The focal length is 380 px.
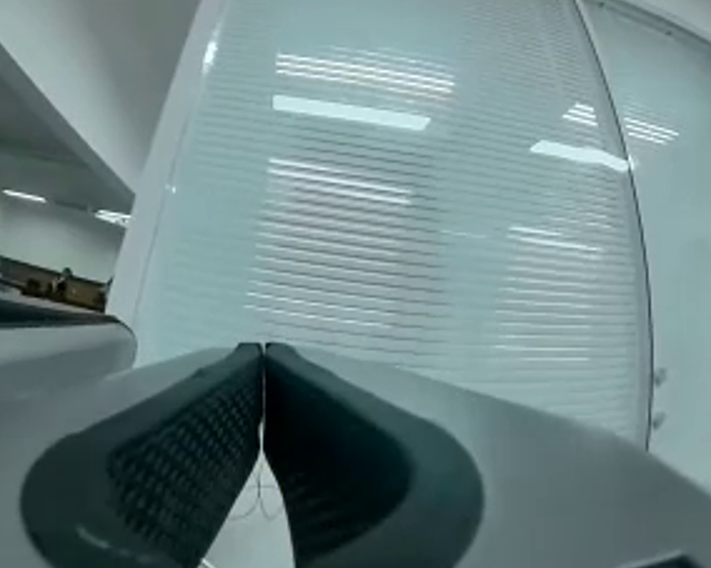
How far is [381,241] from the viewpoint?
70.7 centimetres

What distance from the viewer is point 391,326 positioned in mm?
694

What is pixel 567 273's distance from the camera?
79.3cm

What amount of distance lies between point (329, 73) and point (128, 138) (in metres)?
2.17

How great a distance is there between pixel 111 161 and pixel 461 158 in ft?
7.39

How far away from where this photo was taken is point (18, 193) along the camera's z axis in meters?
2.70

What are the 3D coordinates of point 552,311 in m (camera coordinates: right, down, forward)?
(0.389, 0.069, 0.773)

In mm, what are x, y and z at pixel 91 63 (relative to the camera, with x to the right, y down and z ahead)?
(-1449, -1154, 1500)

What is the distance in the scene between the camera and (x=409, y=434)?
7.3 centimetres

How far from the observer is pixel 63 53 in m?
1.25

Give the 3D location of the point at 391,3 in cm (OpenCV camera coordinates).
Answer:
(12.8, -69.2, 79.8)

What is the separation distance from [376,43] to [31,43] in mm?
1549

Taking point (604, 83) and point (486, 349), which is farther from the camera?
point (604, 83)

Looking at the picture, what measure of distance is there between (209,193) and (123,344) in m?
0.57

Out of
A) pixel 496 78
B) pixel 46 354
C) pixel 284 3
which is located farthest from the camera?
pixel 496 78

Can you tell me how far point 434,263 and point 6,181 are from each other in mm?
3928

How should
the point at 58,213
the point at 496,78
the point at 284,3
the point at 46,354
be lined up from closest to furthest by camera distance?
the point at 46,354
the point at 284,3
the point at 496,78
the point at 58,213

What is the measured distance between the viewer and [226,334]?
2.040 ft

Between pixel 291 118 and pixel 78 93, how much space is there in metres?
1.69

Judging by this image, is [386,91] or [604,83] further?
[604,83]

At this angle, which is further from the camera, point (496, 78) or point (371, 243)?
point (496, 78)

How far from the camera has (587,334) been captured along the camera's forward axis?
2.579ft

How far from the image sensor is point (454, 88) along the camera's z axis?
0.80 m
